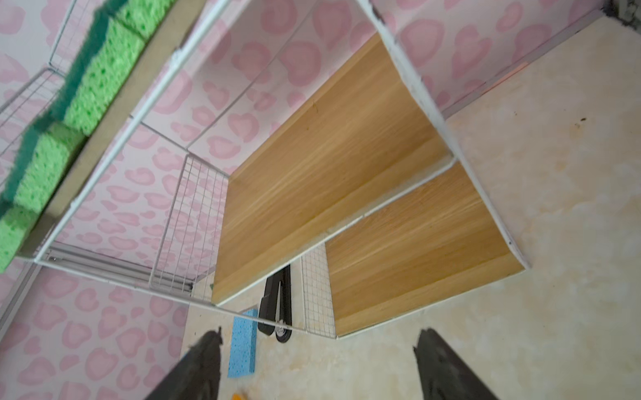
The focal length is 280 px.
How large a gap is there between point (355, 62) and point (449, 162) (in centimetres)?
17.5

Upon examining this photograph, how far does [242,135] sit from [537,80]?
50.3 centimetres

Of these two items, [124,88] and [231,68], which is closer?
[124,88]

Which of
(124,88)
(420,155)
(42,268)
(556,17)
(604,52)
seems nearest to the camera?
(124,88)

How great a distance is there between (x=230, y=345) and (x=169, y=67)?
0.68 m

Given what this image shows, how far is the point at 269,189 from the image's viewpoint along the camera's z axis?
12.95 inches

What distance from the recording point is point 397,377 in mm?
395

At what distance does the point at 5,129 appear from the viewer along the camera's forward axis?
48.7 cm

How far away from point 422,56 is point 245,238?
390 mm

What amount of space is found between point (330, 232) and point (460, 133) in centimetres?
35.3

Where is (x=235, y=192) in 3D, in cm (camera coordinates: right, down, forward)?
(-12.2, -1.1, 39.6)

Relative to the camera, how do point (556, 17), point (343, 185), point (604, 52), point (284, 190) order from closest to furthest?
point (343, 185) < point (284, 190) < point (604, 52) < point (556, 17)

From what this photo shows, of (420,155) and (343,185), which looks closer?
(420,155)

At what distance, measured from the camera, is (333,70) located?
1.500 ft

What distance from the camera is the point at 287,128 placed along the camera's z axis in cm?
36.0

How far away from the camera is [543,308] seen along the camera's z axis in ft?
1.05

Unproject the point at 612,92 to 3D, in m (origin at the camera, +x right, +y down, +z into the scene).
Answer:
(0.372, -0.129, 0.351)

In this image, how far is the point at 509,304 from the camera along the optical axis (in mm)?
342

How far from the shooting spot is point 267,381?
21.57 inches

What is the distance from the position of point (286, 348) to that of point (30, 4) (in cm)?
63.8

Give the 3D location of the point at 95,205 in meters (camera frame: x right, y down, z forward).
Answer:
(-0.531, 0.010, 0.648)

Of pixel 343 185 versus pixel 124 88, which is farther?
pixel 343 185

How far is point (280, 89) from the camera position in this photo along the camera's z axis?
0.47 meters
